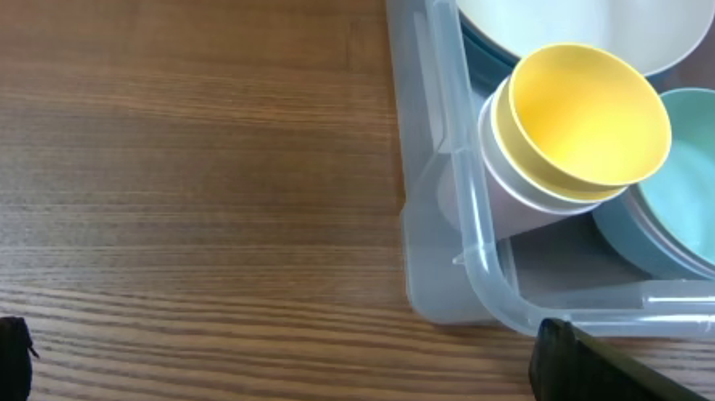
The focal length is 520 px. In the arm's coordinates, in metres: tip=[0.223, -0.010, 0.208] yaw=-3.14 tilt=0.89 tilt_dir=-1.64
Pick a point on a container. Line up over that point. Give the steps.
Container: pixel (549, 272)
Going straight down, the gripper lands at: (249, 382)
Offset right in the picture ≈ 0.193 m
Offset up in the picture ≈ 0.068 m
Picture right, in the arm's axes = (cos(yaw), sin(yaw)) = (cos(-3.14), sin(-3.14)) = (-1.000, -0.002)
Picture up, in the arm's axes = (-sin(yaw), cos(yaw)) = (0.002, -1.000)
Move = offset right × picture right + offset up × picture up = 0.193 × (-1.000, -0.002) + 0.068 × (0.002, -1.000) = (-0.193, -0.068) m
New position = tip + move = (0.223, -0.010) + (-0.193, -0.068) = (0.030, -0.078) m
Distance to move = √((-0.193)² + (-0.068)²) = 0.205 m
Lined up to begin with (within 0.02 m)? 0.205 ≥ 0.02, so no
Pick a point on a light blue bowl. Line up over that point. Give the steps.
Light blue bowl: pixel (707, 224)
Going straight down, the gripper lands at: (249, 382)
Offset right in the picture ≈ 0.296 m
Offset up in the picture ≈ 0.098 m
Picture right, in the arm's axes = (cos(yaw), sin(yaw)) = (cos(-3.14), sin(-3.14)) = (-1.000, -0.002)
Picture up, in the arm's axes = (-sin(yaw), cos(yaw)) = (0.002, -1.000)
Move = offset right × picture right + offset up × picture up = 0.296 × (-1.000, -0.002) + 0.098 × (0.002, -1.000) = (-0.296, -0.099) m
New position = tip + move = (0.223, -0.010) + (-0.296, -0.099) = (-0.073, -0.109) m
Distance to move = √((-0.296)² + (-0.099)²) = 0.312 m
Lined up to begin with (within 0.02 m)? 0.312 ≥ 0.02, so no
